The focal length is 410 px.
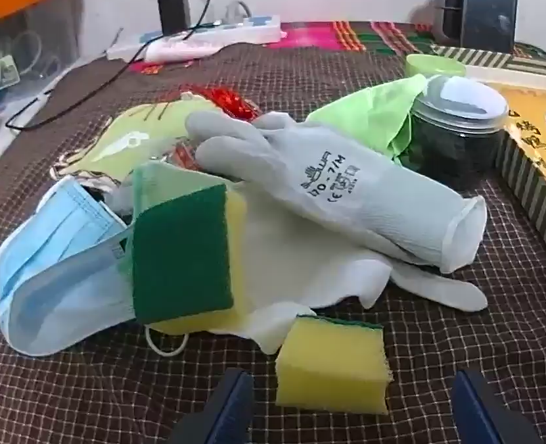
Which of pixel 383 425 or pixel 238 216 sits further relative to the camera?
pixel 238 216

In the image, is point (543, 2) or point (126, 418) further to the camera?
point (543, 2)

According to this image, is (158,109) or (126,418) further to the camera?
(158,109)

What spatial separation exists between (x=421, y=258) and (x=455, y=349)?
0.046 metres

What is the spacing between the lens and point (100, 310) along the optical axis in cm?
17.2

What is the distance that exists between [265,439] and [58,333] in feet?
0.341

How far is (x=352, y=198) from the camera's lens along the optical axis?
8.79 inches

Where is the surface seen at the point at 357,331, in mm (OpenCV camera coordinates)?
(31, 41, 146)

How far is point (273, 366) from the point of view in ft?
0.558

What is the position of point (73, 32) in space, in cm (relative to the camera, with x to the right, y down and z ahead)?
(-37.0, -34.2, 60.8)

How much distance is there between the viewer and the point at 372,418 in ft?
0.482

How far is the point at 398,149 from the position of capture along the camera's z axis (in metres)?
0.259

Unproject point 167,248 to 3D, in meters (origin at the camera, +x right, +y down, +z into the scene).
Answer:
(-0.045, 0.011, 0.169)

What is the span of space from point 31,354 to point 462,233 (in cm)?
22.0

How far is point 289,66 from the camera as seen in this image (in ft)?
1.386

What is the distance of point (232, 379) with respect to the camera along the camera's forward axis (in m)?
0.107

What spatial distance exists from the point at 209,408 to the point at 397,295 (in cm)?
12.6

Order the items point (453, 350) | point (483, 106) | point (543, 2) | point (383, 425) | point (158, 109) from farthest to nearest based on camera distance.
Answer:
point (543, 2) → point (158, 109) → point (483, 106) → point (453, 350) → point (383, 425)

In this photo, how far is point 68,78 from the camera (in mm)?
483

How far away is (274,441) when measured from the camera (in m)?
0.145

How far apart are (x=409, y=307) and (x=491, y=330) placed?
4.3 centimetres

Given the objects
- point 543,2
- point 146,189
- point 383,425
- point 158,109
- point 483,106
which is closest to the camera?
point 383,425

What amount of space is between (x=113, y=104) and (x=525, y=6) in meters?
0.694
